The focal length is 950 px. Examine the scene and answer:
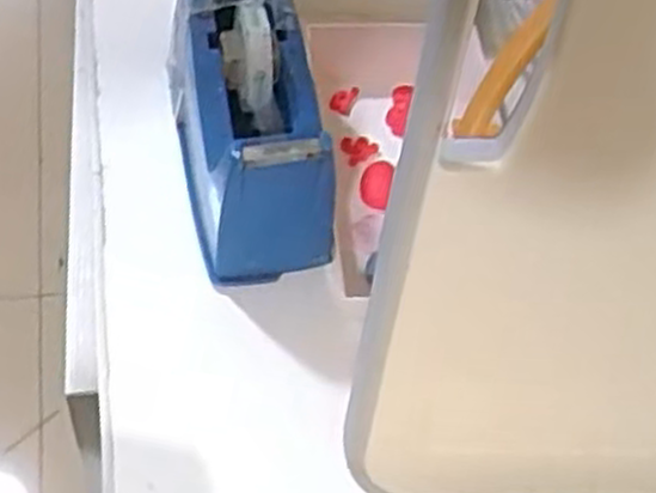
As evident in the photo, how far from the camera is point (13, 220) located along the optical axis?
78.37 inches

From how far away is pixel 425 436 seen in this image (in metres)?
0.360

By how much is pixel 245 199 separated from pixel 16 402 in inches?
40.60

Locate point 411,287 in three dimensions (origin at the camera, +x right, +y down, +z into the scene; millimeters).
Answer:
(26, 13, 311)

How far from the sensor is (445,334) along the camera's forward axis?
328 millimetres

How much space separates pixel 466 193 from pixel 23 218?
1.837m

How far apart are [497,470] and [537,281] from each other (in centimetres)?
9.5

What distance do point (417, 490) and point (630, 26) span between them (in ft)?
0.642

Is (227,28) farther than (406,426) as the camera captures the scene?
Yes

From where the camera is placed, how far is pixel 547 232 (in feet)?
0.982

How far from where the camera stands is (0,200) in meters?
1.987

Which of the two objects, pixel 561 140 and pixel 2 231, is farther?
pixel 2 231

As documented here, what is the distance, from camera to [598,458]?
0.373m

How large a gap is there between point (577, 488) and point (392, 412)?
0.085 meters

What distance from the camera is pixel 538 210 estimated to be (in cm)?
29.3

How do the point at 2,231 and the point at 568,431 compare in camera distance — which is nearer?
the point at 568,431

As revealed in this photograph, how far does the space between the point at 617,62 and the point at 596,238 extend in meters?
0.060

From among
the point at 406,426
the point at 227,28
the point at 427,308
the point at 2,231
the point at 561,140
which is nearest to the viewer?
the point at 561,140

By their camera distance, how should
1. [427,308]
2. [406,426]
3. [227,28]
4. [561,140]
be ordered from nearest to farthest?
[561,140]
[427,308]
[406,426]
[227,28]

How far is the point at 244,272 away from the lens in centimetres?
42.4

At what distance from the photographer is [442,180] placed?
0.280m

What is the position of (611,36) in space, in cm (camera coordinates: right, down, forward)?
(7.3, -5.5, 26.1)

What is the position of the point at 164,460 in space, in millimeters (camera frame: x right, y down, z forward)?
(-65, 85, 379)
